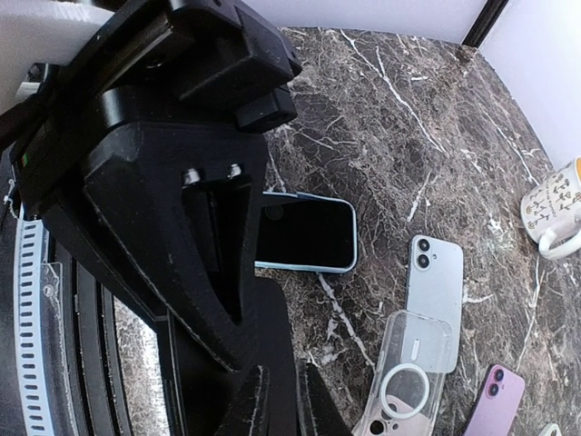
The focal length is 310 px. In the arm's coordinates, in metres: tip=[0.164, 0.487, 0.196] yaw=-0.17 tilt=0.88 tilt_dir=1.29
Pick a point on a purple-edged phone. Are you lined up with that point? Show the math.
Purple-edged phone: at (503, 386)
Where the gripper would land if lowered vertically: (255, 360)
Offset right in the image ≈ 0.278 m
Offset up in the image ≈ -0.060 m
Image right, in the arm's axes = (cos(yaw), sin(yaw)) = (cos(-0.17), sin(-0.17)) = (0.986, -0.169)
Image up, in the arm's axes = (-sin(yaw), cos(yaw)) = (0.169, 0.986)
Move = offset right × image right + offset up × image up = 0.278 × (0.986, -0.169) + (-0.060) × (0.169, 0.986) = (0.264, -0.106) m
Goal = tip + move = (0.164, 0.487) + (0.264, -0.106) = (0.428, 0.381) m
Distance to move = √(0.264² + (-0.106)²) = 0.284 m
Lined up (within 0.02 m)? 0.284 ≥ 0.02, so no
